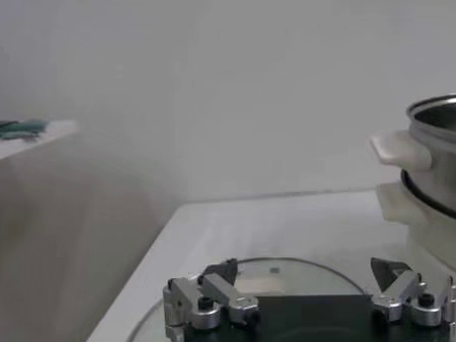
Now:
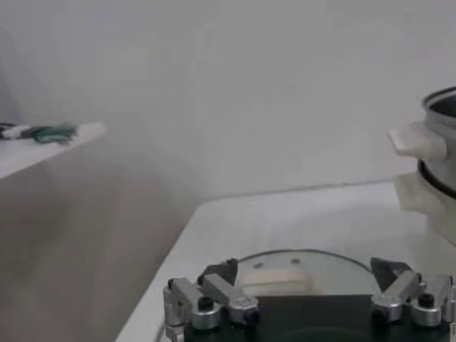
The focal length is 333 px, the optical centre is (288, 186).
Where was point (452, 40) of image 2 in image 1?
[436, 52]
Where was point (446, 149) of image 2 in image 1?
[431, 159]
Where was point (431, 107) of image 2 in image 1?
[415, 116]
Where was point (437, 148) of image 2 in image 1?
[421, 157]
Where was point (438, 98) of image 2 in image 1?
[422, 108]
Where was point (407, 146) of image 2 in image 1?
[391, 155]
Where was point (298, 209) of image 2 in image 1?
[279, 216]
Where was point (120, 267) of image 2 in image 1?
[91, 272]
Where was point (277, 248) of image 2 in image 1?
[256, 256]
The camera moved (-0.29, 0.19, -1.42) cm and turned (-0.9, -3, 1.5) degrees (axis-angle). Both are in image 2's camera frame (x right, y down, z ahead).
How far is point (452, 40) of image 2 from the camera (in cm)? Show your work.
Same point in image 1: (436, 52)
Lens distortion: small
Corrected for the turn = (436, 52) rotated by (0.9, 3, -1.5) degrees = (455, 38)
Parallax in x = 455 − 452 = 3 px, too small to triangulate
Depth ≈ 60.6 cm
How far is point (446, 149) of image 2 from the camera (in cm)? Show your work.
Same point in image 1: (431, 159)
Lens distortion: small
Corrected for the turn = (431, 159) rotated by (0.9, 3, -1.5) degrees = (452, 149)
Parallax in x = 452 − 446 = 6 px, too small to triangulate
Depth ≈ 30.3 cm
